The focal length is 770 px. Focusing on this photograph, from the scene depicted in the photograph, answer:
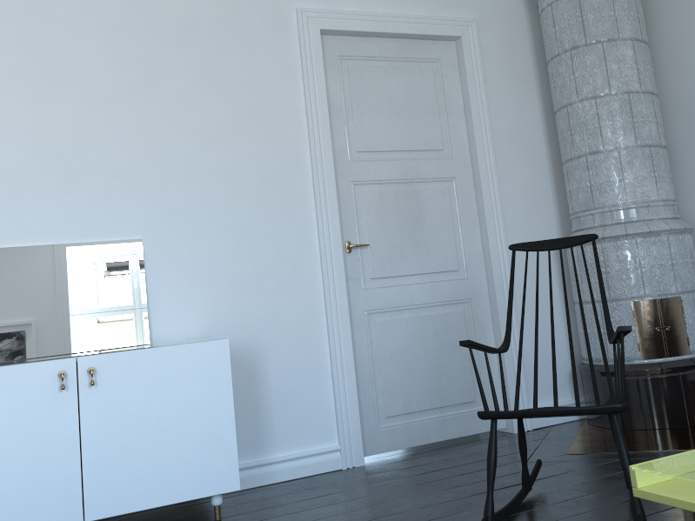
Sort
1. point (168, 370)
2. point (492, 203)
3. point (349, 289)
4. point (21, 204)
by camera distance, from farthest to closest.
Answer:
point (492, 203) → point (349, 289) → point (21, 204) → point (168, 370)

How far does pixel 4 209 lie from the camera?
3.55m

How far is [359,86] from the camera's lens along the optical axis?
4338 millimetres

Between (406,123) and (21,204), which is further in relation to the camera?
(406,123)

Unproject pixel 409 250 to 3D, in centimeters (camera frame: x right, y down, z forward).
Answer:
(35, -6, 436)

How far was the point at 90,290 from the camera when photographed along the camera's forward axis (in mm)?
3634

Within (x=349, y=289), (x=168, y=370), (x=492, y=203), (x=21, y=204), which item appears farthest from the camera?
(x=492, y=203)

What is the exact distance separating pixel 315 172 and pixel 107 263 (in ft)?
3.78

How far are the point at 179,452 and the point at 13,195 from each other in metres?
1.42

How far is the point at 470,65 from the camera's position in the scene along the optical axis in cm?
454

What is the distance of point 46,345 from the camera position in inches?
139

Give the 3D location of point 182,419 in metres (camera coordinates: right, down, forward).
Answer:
(-0.67, 0.64, 3.22)

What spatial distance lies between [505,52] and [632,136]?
39.3 inches

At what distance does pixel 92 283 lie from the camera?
364 cm

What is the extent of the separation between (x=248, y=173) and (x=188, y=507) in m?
1.61

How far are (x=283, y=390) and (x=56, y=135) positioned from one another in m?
1.66

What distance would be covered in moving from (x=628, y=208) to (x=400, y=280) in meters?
1.32

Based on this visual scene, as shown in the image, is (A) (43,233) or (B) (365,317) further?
(B) (365,317)

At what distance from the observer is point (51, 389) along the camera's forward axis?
305 centimetres

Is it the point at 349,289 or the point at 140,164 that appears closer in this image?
the point at 140,164

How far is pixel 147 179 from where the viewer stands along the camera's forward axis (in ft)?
12.5

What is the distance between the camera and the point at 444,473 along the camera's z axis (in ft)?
12.0

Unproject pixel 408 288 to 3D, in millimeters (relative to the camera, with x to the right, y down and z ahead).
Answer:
(343, 153, 4336)
